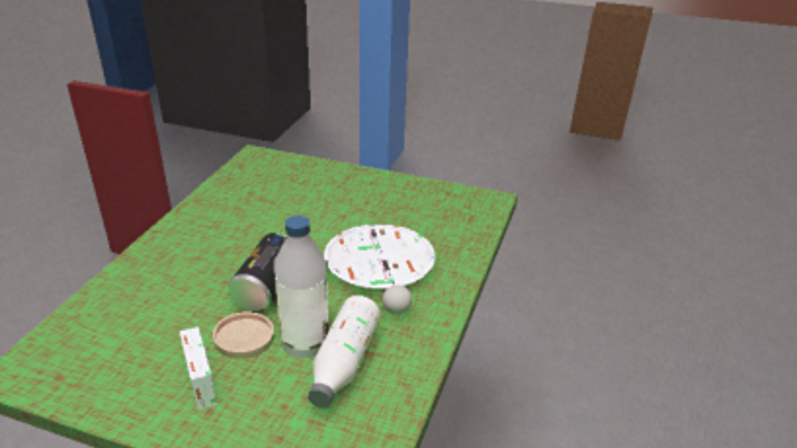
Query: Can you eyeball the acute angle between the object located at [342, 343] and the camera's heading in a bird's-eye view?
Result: 14°
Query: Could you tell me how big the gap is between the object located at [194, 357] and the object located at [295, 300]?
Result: 4 inches
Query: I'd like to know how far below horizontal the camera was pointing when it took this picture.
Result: 32°
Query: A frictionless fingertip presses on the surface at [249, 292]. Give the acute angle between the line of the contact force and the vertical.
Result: 89°
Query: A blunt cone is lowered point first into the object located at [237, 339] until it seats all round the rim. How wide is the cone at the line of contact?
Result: 3 inches
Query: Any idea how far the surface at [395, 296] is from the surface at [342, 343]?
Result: 5 inches
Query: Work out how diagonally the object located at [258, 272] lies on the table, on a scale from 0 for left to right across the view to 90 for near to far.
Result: 75°
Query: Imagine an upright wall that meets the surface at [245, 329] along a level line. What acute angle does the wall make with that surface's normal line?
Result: 2°
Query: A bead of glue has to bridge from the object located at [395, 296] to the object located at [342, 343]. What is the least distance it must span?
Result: 1 inch
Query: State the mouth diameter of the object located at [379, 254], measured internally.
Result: 7 inches
